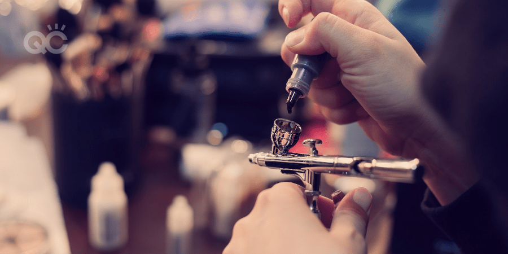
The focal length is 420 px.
### Along whichever side is longest, how long is the small plastic bottle seen at (107, 209)?
A. 10 cm B. 2 cm C. 5 cm D. 1 cm
A

### Can you tell how far the airbrush gun seen at (327, 162) is from the camera?
A. 56 cm B. 30 cm
B

### Compute the norm of the vector from the airbrush gun seen at (327, 162) to the small plastic bottle seen at (107, 209).
A. 18 cm B. 30 cm
B

